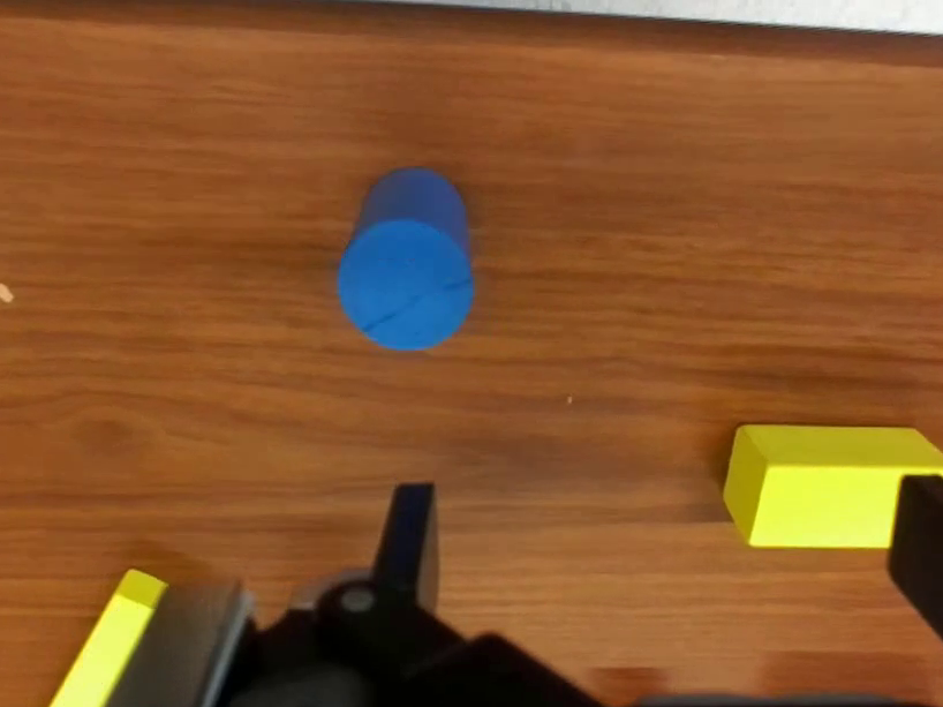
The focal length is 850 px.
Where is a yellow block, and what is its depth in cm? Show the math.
Pixel: (815, 476)
Edges: (841, 427), (841, 547)
Size in pixels = 547 − 427 = 120 px
Actual size ≈ 3.9 cm
Depth = focal length × actual size ÷ size in pixels = 850 × 3.9 ÷ 120 = 27.6 cm
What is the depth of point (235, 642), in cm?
10.6
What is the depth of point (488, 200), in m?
0.24
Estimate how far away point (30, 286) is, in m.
0.24
